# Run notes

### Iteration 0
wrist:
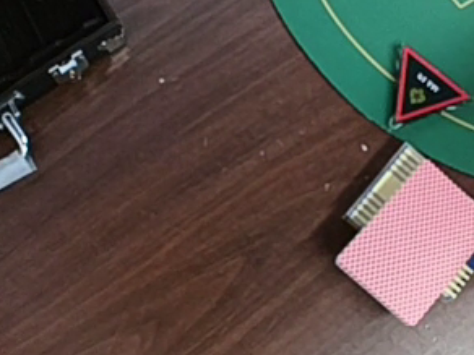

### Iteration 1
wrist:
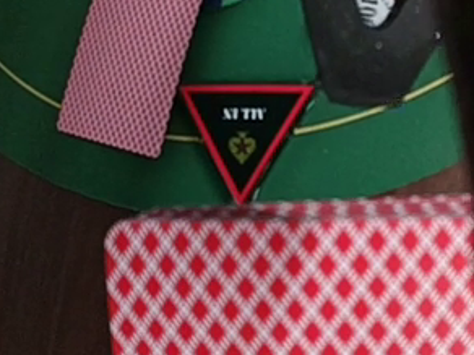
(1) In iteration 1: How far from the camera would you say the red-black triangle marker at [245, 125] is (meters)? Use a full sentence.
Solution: The red-black triangle marker at [245, 125] sits 0.237 m from the camera.

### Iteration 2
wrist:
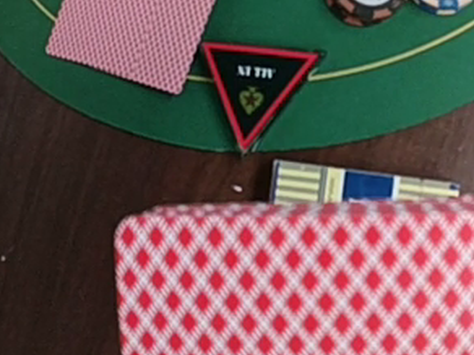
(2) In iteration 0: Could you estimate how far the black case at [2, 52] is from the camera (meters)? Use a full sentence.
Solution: The camera is separated from the black case at [2, 52] by 0.384 m.
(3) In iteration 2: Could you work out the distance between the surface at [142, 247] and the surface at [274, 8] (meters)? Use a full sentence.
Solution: In the real scene, the surface at [142, 247] and the surface at [274, 8] are separated by 0.237 m, point to point.
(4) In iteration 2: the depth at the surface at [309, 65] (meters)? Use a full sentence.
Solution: The range from the camera to the surface at [309, 65] is 0.268 m.
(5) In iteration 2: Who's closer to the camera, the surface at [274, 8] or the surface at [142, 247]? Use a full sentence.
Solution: Between the surface at [142, 247] and the surface at [274, 8], the nearer to the camera turns out to be the surface at [142, 247].
